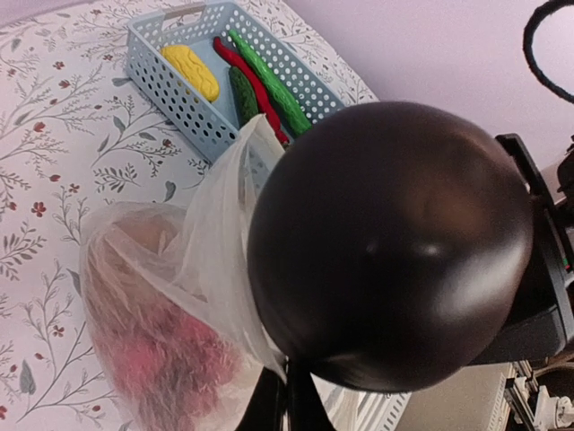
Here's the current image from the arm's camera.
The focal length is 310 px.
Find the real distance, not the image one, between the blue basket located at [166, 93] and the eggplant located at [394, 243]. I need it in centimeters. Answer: 35.9 cm
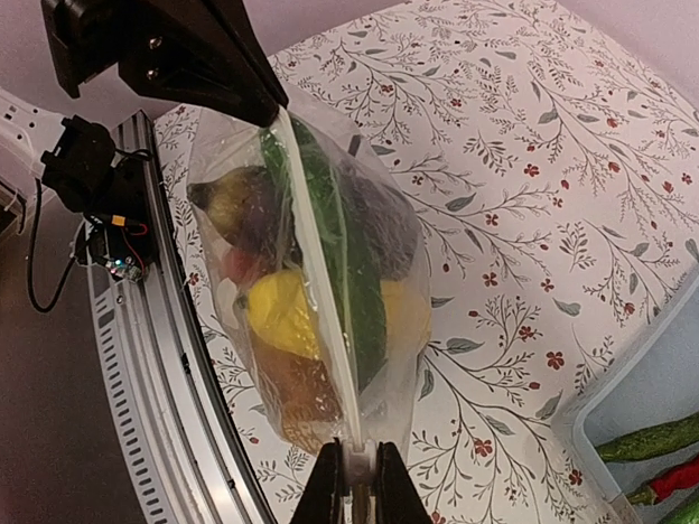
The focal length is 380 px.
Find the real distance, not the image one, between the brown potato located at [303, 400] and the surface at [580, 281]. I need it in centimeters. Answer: 28.4 cm
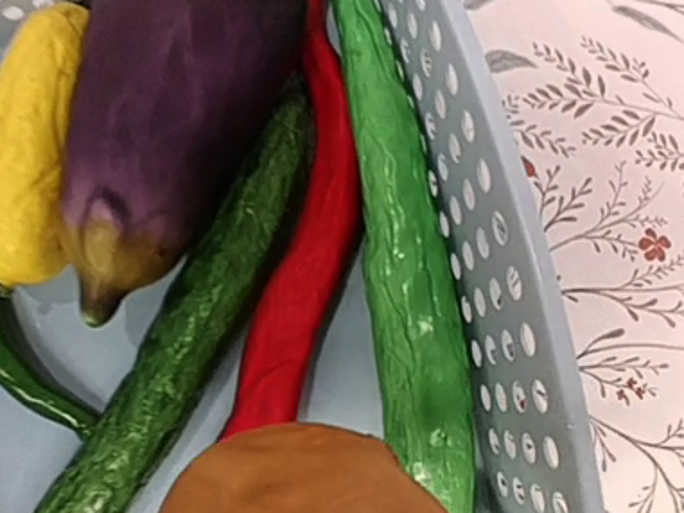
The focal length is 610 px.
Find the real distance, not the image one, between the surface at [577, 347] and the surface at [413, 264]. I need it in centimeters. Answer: 8.2 cm
